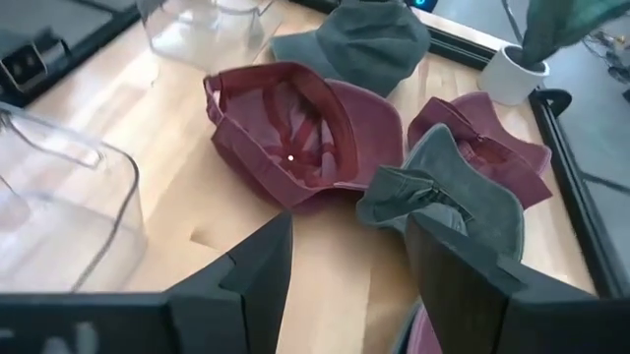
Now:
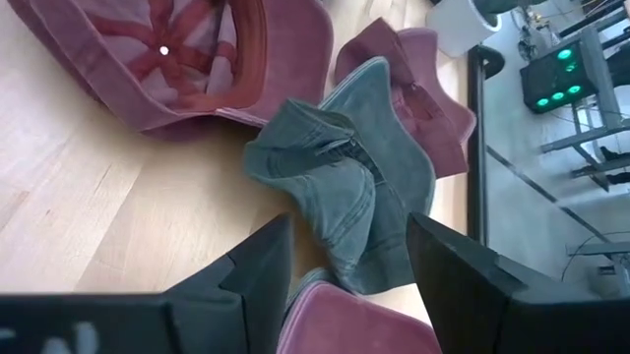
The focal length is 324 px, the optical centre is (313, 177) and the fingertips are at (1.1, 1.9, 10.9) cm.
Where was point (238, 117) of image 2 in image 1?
[348, 186]
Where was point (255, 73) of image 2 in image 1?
[350, 157]
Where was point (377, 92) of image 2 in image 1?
[446, 150]
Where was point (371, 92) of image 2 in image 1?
[441, 151]
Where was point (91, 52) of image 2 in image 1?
[263, 165]
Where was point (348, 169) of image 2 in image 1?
[437, 210]
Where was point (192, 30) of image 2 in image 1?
[305, 141]
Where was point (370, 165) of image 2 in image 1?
[457, 207]
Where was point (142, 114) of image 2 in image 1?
[292, 195]
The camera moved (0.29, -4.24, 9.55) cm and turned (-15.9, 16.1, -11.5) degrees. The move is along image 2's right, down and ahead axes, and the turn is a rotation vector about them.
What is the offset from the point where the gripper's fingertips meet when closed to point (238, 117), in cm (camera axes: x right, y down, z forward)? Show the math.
In image 1: (348, 186)
Lens distortion: small
With the camera's turn undone = (348, 186) rotated by (15.9, -16.1, 11.5) degrees = (263, 92)
Disparity in x = 263 - 238 = 25 px
Pixels from centre = 263 - 313 = -50 px
Depth = (focal length * move right - pixels from centre * move ahead) / disparity = (324 * 0.29 - (-50) * 9.55) / 25 = (93.96 - (-477.5)) / 25 = 571.46 / 25 = 22.9 cm
Right of the camera = (x - centre x) * depth / focal length = (238 - 313) * 22.9 / 324 = -5.3 cm
Down from the camera = (y - centre y) * depth / focal length = (117 - 177) * 22.9 / 324 = -4.2 cm
Offset = (right, down, depth) - fingertips = (-5.3, -4.2, 22.9) - (1.1, 1.9, 10.9) = (-6.4, -6.1, 12.0) cm
Is that point where the fingertips would close? no
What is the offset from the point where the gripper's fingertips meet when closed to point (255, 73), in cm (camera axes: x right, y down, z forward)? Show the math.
In image 1: (350, 157)
Lens distortion: small
With the camera's turn undone = (350, 157) rotated by (15.9, -16.1, 11.5) degrees = (271, 61)
Disparity in x = 271 - 255 = 16 px
Pixels from centre = 271 - 313 = -42 px
Depth = (focal length * move right - pixels from centre * move ahead) / disparity = (324 * 0.29 - (-42) * 9.55) / 16 = (93.96 - (-401.1)) / 16 = 495.06 / 16 = 30.9 cm
Right of the camera = (x - centre x) * depth / focal length = (255 - 313) * 30.9 / 324 = -5.5 cm
Down from the camera = (y - centre y) * depth / focal length = (73 - 177) * 30.9 / 324 = -9.9 cm
Offset = (right, down, depth) - fingertips = (-5.5, -9.9, 30.9) - (1.1, 1.9, 10.9) = (-6.6, -11.8, 20.0) cm
Is that point where the fingertips would close? no
